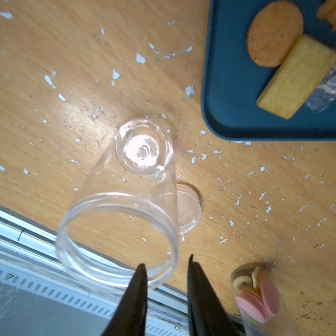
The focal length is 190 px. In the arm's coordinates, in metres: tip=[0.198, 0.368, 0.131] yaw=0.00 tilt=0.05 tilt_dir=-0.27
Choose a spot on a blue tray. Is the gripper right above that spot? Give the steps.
Blue tray: pixel (226, 86)
Spot straight below the gripper: (160, 160)
Offset right in the picture ≈ 0.060 m
Offset up in the picture ≈ 0.071 m
Picture right, in the arm's axes = (cos(yaw), sin(yaw)) = (cos(0.00), sin(0.00)) = (1.000, 0.000)
Picture up, in the arm's axes = (-sin(yaw), cos(yaw)) = (0.000, 1.000)
Move = offset right × picture right + offset up × picture up = 0.060 × (1.000, 0.000) + 0.071 × (0.000, 1.000) = (0.060, 0.071) m
New position = tip + move = (0.198, 0.368) + (0.060, 0.071) = (0.258, 0.439) m
Distance to move = √(0.060² + 0.071²) = 0.093 m
Lined up (within 0.02 m)? 0.093 ≥ 0.02, so no
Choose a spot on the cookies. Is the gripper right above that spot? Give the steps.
Cookies: pixel (297, 75)
Spot straight below the gripper: (160, 160)
Offset right in the picture ≈ 0.113 m
Offset up in the picture ≈ 0.080 m
Picture right, in the arm's axes = (cos(yaw), sin(yaw)) = (cos(0.00), sin(0.00)) = (1.000, 0.000)
Picture up, in the arm's axes = (-sin(yaw), cos(yaw)) = (0.000, 1.000)
Move = offset right × picture right + offset up × picture up = 0.113 × (1.000, 0.000) + 0.080 × (0.000, 1.000) = (0.113, 0.080) m
New position = tip + move = (0.198, 0.368) + (0.113, 0.080) = (0.311, 0.448) m
Distance to move = √(0.113² + 0.080²) = 0.138 m
Lined up (within 0.02 m)? 0.138 ≥ 0.02, so no
